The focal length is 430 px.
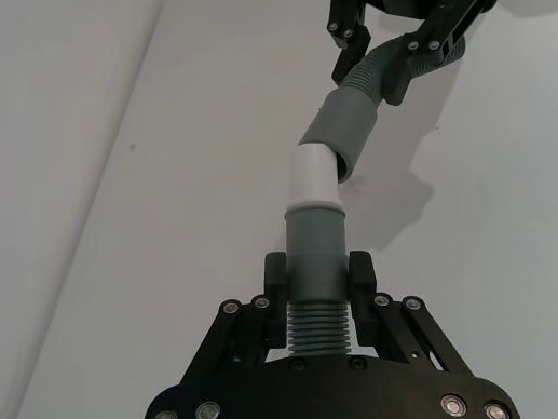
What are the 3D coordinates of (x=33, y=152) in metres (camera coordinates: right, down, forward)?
(-0.255, -0.059, 0.457)

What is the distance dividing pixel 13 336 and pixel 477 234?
0.392 m

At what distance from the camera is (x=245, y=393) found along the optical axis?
0.107 metres

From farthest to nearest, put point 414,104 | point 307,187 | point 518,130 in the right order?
point 414,104 → point 518,130 → point 307,187

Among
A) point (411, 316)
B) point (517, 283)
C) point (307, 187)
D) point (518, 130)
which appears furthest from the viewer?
point (518, 130)

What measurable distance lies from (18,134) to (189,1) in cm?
35.8

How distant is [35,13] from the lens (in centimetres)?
49.7

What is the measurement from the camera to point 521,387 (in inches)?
8.62

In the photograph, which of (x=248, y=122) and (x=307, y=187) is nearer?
(x=307, y=187)

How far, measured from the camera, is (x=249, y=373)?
11.4cm

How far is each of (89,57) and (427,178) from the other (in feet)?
1.542

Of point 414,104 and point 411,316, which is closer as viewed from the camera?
point 411,316

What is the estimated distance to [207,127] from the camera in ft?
1.582

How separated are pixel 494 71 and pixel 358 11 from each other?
0.564ft

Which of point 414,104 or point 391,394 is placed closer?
point 391,394

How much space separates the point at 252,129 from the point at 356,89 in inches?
9.94

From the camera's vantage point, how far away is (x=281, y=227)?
1.150ft

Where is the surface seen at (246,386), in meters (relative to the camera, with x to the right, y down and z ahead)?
(-0.008, 0.046, 0.109)

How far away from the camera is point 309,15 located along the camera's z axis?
51.4 centimetres

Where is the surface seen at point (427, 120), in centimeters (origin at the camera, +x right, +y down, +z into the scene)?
(12.3, -7.3, 34.5)

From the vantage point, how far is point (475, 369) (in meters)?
0.234

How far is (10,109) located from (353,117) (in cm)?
39.5

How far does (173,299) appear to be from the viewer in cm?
36.0
